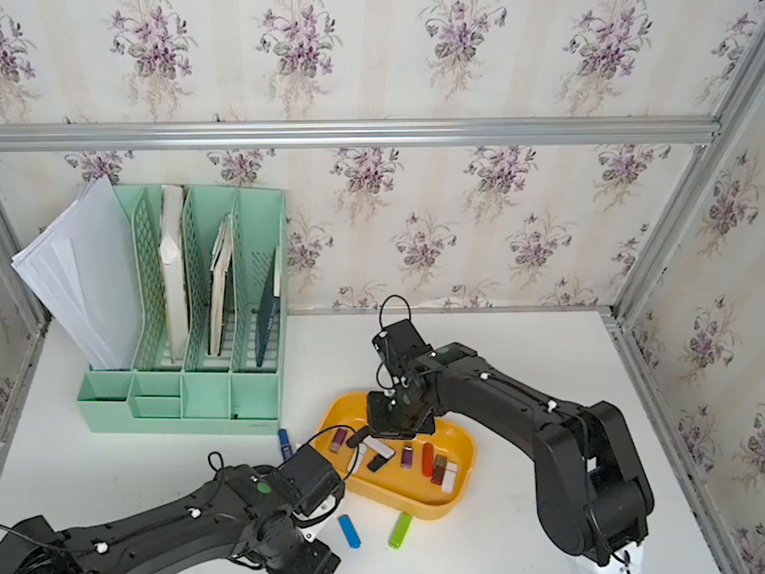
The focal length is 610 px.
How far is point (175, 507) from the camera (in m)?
0.56
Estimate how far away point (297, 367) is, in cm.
114.8
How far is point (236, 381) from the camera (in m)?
1.02
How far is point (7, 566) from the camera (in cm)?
45.5
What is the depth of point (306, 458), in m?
0.70
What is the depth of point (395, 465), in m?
1.00
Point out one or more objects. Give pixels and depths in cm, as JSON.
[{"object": "dark pen in organizer", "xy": [259, 352], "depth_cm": 112.2}, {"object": "white book in organizer", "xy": [177, 339], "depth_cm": 107.5}]
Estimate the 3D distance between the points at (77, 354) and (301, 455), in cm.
49.8
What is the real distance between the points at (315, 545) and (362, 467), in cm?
25.5
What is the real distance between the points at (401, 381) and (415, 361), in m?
0.03
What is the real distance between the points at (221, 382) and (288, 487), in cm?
38.0
